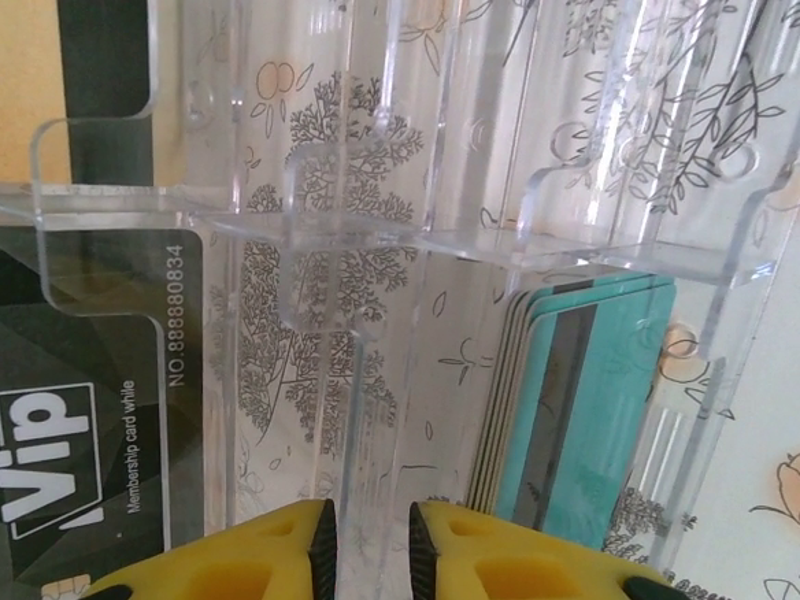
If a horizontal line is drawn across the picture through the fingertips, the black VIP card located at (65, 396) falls above it.
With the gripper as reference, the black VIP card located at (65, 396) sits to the left.
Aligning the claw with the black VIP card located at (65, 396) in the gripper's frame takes 2.1 in left and 0.8 in up.
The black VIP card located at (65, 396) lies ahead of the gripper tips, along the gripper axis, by 0.3 in.
